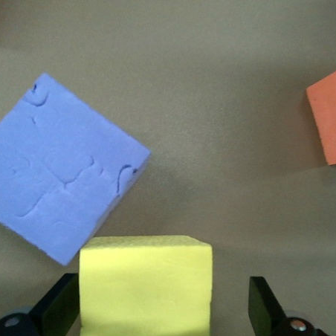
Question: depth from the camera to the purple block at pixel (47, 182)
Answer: roughly 4.7 inches

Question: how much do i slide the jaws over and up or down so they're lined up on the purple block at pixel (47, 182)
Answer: left: 1.8 inches, up: 2.6 inches

